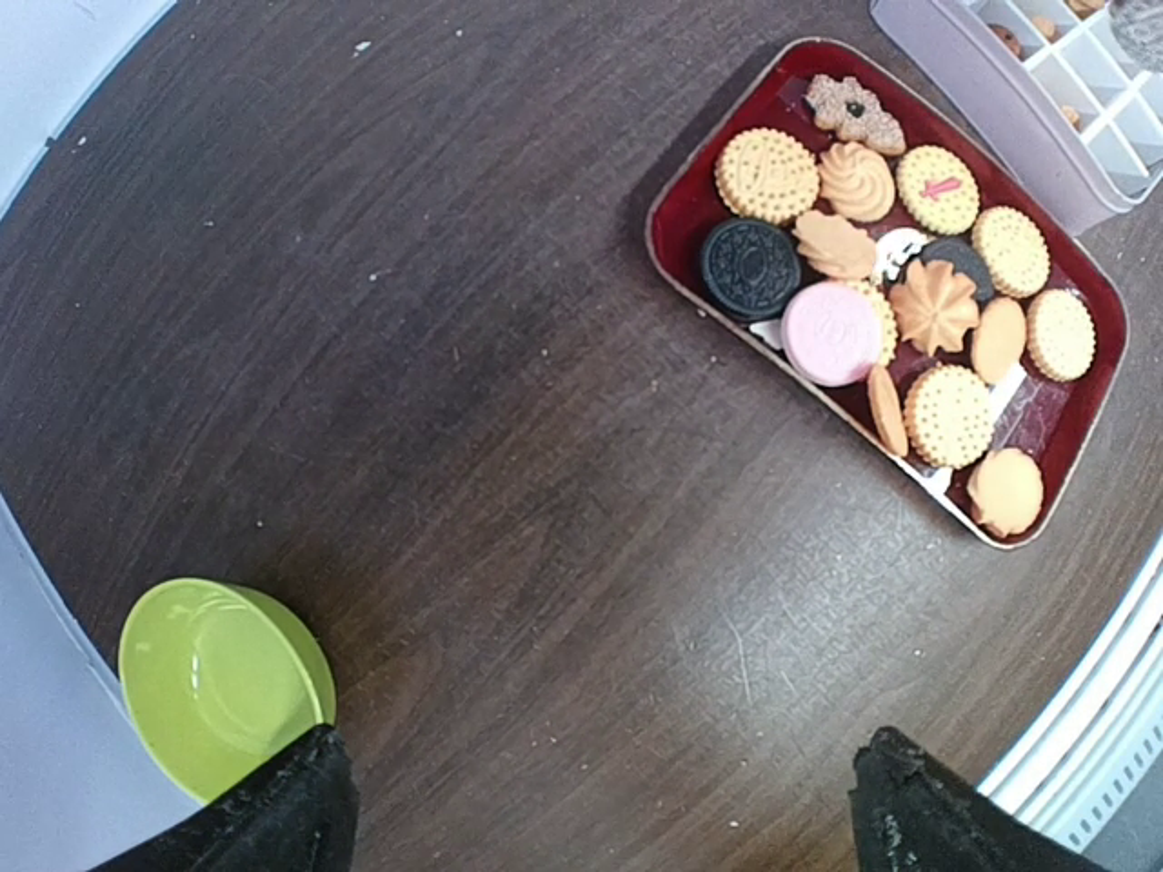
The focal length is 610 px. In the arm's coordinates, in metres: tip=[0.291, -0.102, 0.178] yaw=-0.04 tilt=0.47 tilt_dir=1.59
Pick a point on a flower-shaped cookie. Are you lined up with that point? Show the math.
Flower-shaped cookie: pixel (845, 108)
Spot straight below the gripper: (615, 592)
Gap right in the picture ≈ 0.115 m
Gap up in the picture ≈ 0.231 m
Picture right, in the arm's axes = (cos(yaw), sin(yaw)) = (cos(-0.04), sin(-0.04)) = (0.999, -0.040)
Picture up, in the arm's axes = (-sin(yaw), cos(yaw)) = (0.040, 0.999)
Move = gap right × picture right + gap up × picture up = 0.115 × (0.999, -0.040) + 0.231 × (0.040, 0.999) = (0.124, 0.226) m
Goal = tip + move = (0.291, -0.102) + (0.124, 0.226) = (0.415, 0.124) m
Distance to move = √(0.124² + 0.226²) = 0.258 m
Lined up (within 0.02 m)? 0.258 ≥ 0.02, so no
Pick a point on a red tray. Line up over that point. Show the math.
Red tray: pixel (1047, 418)
Spot straight below the gripper: (615, 592)
Gap right in the picture ≈ 0.226 m
Gap up in the picture ≈ 0.080 m
Picture right, in the arm's axes = (cos(yaw), sin(yaw)) = (cos(-0.04), sin(-0.04)) = (0.999, -0.040)
Picture up, in the arm's axes = (-sin(yaw), cos(yaw)) = (0.040, 0.999)
Move = gap right × picture right + gap up × picture up = 0.226 × (0.999, -0.040) + 0.080 × (0.040, 0.999) = (0.229, 0.071) m
Goal = tip + move = (0.291, -0.102) + (0.229, 0.071) = (0.520, -0.031) m
Distance to move = √(0.229² + 0.071²) = 0.240 m
Lined up to begin with (within 0.02 m)? 0.240 ≥ 0.02, so no
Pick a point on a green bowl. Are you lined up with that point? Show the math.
Green bowl: pixel (228, 680)
Spot straight below the gripper: (615, 592)
Gap right in the picture ≈ -0.189 m
Gap up in the picture ≈ -0.053 m
Picture right, in the arm's axes = (cos(yaw), sin(yaw)) = (cos(-0.04), sin(-0.04)) = (0.999, -0.040)
Picture up, in the arm's axes = (-sin(yaw), cos(yaw)) = (0.040, 0.999)
Move = gap right × picture right + gap up × picture up = -0.189 × (0.999, -0.040) + (-0.053) × (0.040, 0.999) = (-0.191, -0.045) m
Goal = tip + move = (0.291, -0.102) + (-0.191, -0.045) = (0.100, -0.147) m
Distance to move = √((-0.191)² + (-0.045)²) = 0.196 m
Lined up (within 0.02 m)? 0.196 ≥ 0.02, so no
